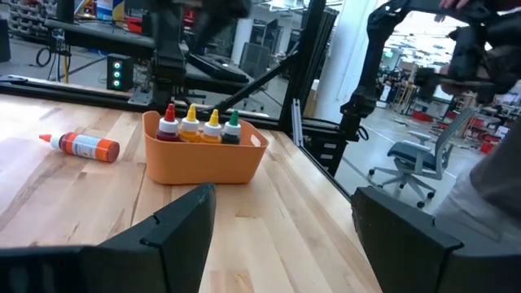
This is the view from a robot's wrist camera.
Is the small food coloring bottle at pixel (210, 137) left or right of the gripper, and by how much? I need it in centimeters. No need to be exact. Reply in plain English. -> Centering the tool tip on the small food coloring bottle at pixel (210, 137) calls for a sideways translation of 10 centimeters left.
How much do the fingers need to go left or right to get in line with the orange-labelled bottle at pixel (84, 146)? I need it in centimeters. No need to be exact. Reply in plain English. -> Lining my fingers up with the orange-labelled bottle at pixel (84, 146) takes a sideways move of 30 centimeters left.
How far forward, along the gripper's axis, is the orange-labelled bottle at pixel (84, 146) from the tips of the jaws? I need it in centimeters. No need to be exact. Reply in plain English. -> Moving straight along its axis, the tool tip reaches the level of the orange-labelled bottle at pixel (84, 146) after 31 centimeters.
